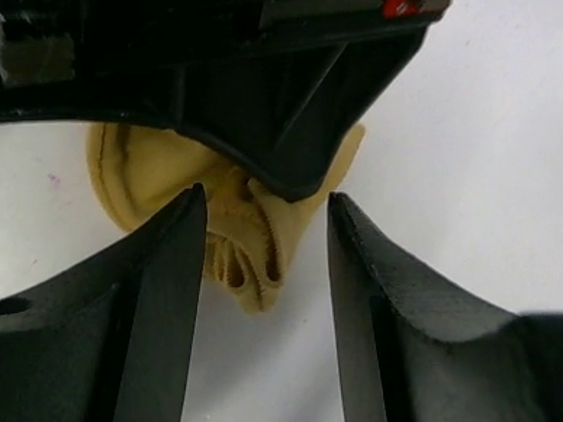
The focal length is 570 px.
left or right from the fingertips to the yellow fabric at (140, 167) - left
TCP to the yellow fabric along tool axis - 2.4cm
